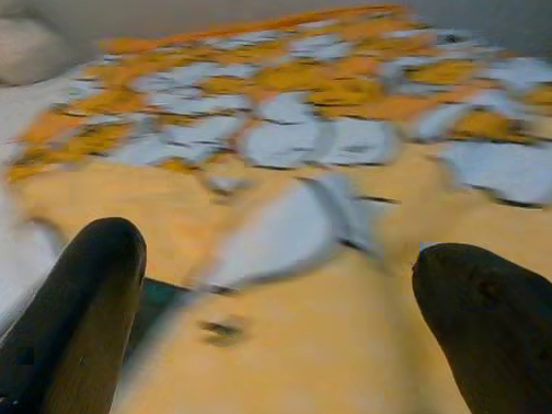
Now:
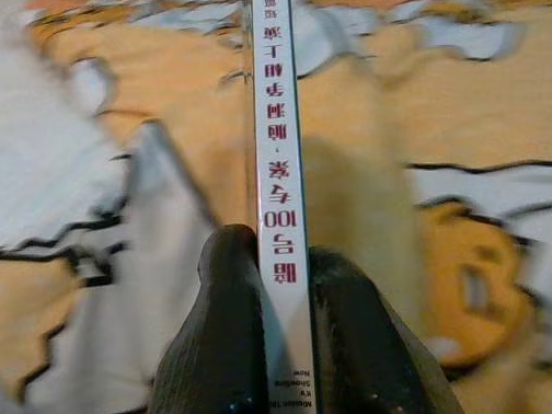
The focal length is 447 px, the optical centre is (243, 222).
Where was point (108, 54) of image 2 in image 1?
[67, 213]
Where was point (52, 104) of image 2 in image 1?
[3, 272]
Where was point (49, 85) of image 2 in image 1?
[12, 241]
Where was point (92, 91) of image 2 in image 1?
[38, 267]
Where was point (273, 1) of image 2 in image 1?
moved
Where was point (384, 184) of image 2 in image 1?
out of view
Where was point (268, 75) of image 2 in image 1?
moved
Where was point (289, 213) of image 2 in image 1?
moved
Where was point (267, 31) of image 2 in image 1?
moved
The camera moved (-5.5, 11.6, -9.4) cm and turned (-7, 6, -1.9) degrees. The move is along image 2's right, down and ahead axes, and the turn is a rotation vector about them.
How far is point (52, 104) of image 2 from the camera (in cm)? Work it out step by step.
In image 1: (3, 272)
Lens distortion: small
With the camera's turn undone = (3, 272) rotated by (7, -6, 1.9) degrees = (-60, 209)
Parallax in x = -60 - 52 = -112 px
Pixels from centre = -60 - 243 = -303 px
Depth = (focal length · move right - pixels from centre · move ahead) / parallax = (447 · (-5.5) - (-303) · (-9.4)) / (-112) = (-2458.5 - 2848.2) / (-112) = -5306.7 / (-112) = 47.4 cm
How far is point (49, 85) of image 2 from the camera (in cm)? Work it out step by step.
In image 1: (12, 241)
Lens distortion: small
With the camera's turn undone = (12, 241) rotated by (7, -6, 1.9) degrees = (-52, 177)
Parallax in x = -52 - 49 = -101 px
Pixels from centre = -52 - 243 = -295 px
Depth = (focal length · move right - pixels from centre · move ahead) / parallax = (447 · (-5.5) - (-295) · (-9.4)) / (-101) = (-2458.5 - 2773) / (-101) = -5231.5 / (-101) = 51.8 cm
